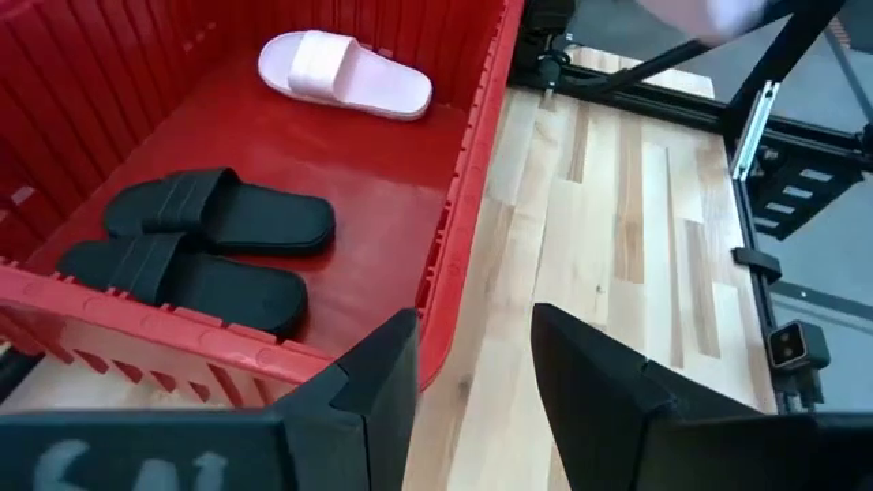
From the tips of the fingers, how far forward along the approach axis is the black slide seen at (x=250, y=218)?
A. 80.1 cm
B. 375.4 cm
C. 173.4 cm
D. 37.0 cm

D. 37.0 cm

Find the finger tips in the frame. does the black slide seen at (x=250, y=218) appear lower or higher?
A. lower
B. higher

B. higher

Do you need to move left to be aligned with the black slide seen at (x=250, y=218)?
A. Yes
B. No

A. Yes

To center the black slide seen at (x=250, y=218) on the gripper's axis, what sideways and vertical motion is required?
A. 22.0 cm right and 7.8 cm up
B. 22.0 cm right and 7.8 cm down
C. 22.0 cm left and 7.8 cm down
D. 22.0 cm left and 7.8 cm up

C. 22.0 cm left and 7.8 cm down

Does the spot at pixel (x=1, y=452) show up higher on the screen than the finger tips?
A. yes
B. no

B. no

